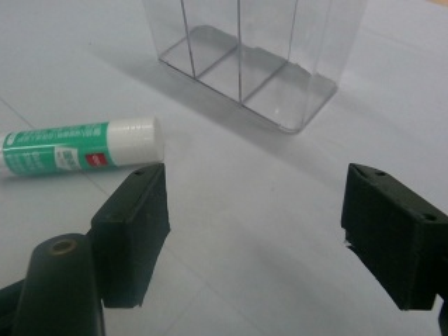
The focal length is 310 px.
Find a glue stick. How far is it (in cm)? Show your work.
Position in the image: (115, 144)
Edges: (68, 127), (73, 169)
Span in pixels = sqrt((73 - 68)**2 + (169 - 127)**2) = 42 px
True span ~ 2.3 cm
Distance = focal length * true span / span in pixels = 310 * 2.3 / 42 = 17.0 cm
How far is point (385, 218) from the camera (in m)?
0.08
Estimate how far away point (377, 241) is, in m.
0.08
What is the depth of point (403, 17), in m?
0.26
